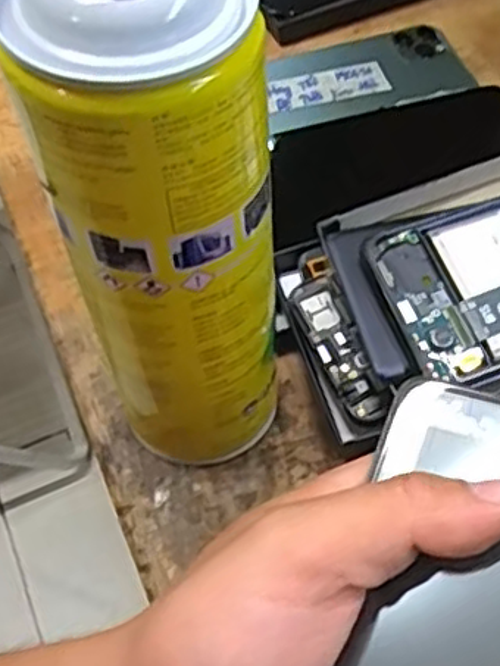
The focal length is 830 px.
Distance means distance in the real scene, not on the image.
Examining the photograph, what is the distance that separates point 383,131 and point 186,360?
194 millimetres

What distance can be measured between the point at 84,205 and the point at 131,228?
13 millimetres

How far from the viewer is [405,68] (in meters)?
0.45

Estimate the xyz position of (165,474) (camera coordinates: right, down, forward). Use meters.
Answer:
(-0.033, 0.057, 0.348)

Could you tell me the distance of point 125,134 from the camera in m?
0.19

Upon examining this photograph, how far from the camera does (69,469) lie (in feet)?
3.55

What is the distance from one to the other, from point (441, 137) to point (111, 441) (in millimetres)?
220

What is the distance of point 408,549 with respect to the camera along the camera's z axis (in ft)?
0.66

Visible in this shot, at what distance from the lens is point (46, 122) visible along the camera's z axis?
19.5cm

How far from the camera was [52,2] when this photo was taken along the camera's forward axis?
0.19 metres

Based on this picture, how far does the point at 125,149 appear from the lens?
197 millimetres

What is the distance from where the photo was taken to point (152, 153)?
7.81 inches

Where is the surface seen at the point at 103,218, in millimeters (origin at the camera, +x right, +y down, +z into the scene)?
(-37, -30, 221)

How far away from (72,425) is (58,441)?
27 millimetres

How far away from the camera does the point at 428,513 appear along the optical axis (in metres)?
0.20

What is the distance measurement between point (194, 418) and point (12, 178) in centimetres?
19.2

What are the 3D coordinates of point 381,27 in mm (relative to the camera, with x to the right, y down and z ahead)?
(78, -181, 480)
